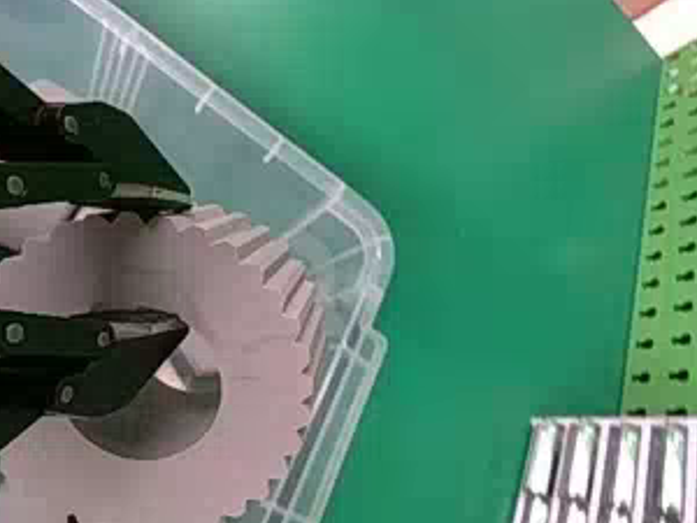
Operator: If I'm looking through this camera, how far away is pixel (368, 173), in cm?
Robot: 53.3 cm
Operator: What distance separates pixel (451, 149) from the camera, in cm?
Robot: 60.3 cm
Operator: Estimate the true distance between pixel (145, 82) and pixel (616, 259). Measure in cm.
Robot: 66.5 cm
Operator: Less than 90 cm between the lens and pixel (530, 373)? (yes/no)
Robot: yes
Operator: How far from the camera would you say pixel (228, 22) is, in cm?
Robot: 49.8 cm
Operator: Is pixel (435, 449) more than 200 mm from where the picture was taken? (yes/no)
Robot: yes
